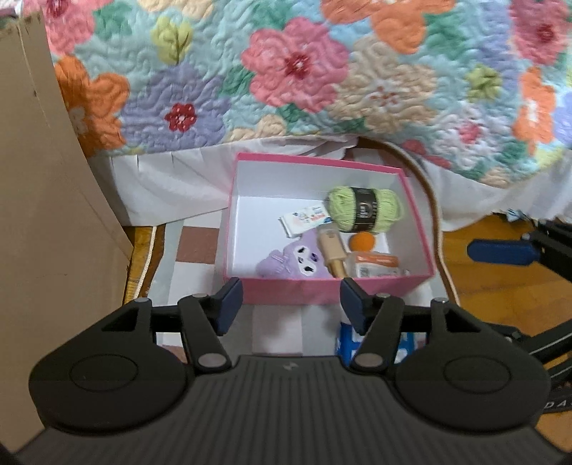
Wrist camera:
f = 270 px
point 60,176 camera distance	0.192m.
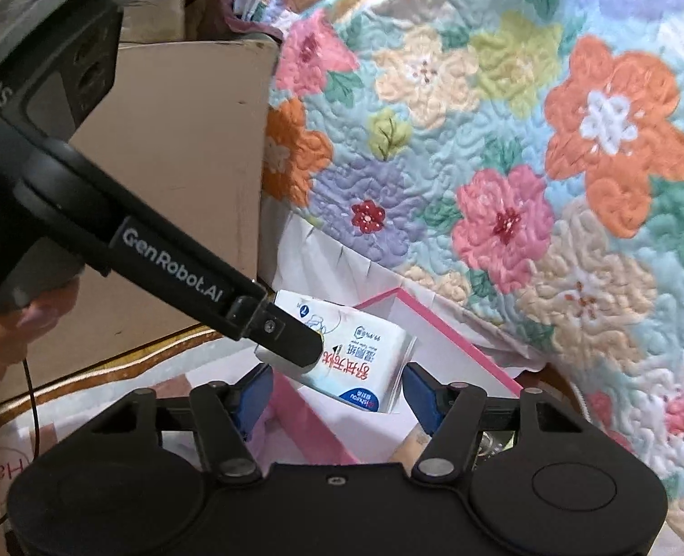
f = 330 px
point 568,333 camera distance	0.289m.
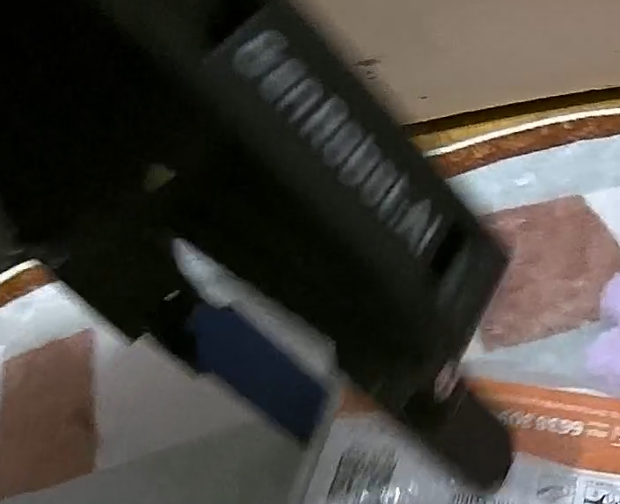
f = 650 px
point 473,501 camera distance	0.144m.
